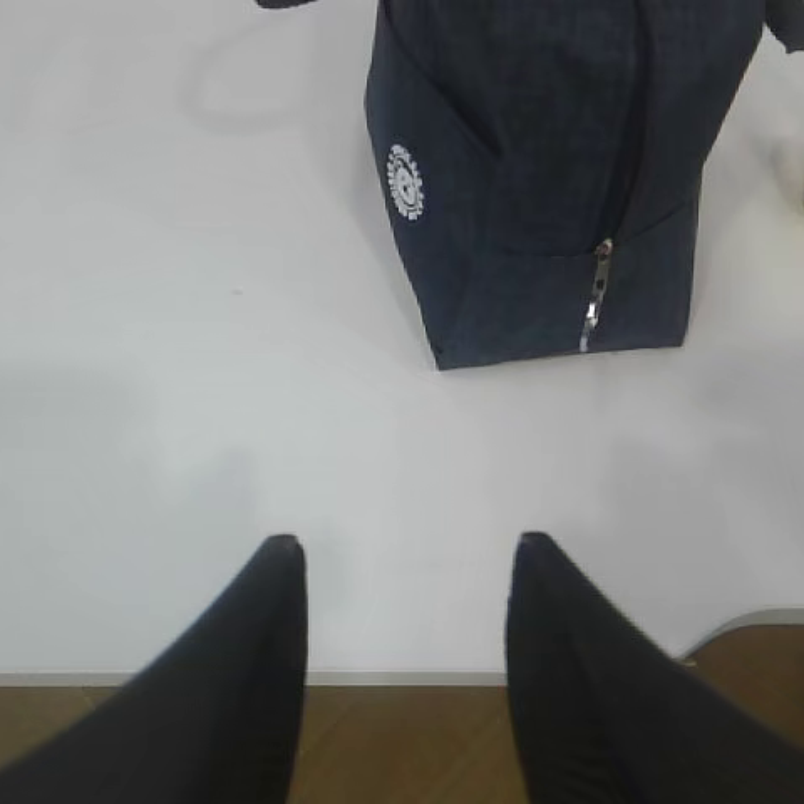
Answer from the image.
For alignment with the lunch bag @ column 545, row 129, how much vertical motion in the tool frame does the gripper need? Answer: up: 5 centimeters
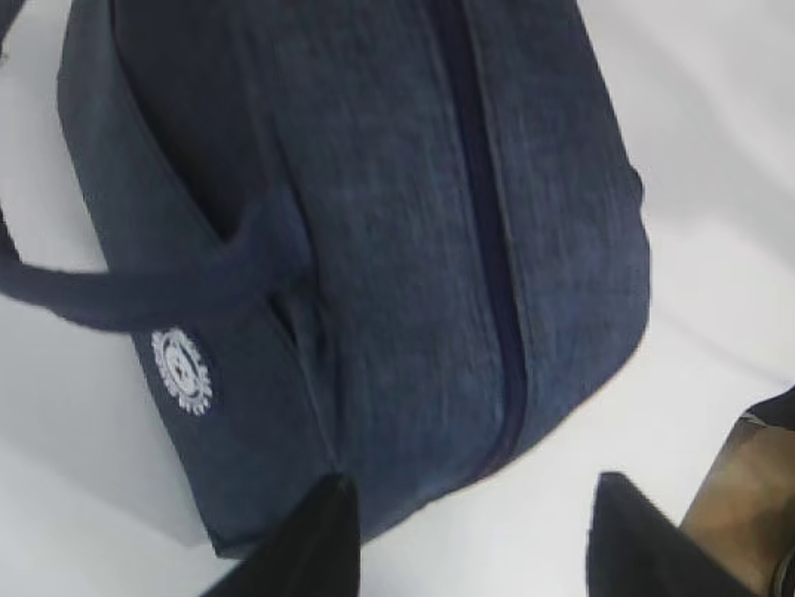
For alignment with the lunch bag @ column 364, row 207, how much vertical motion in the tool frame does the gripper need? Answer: up: 4 centimeters
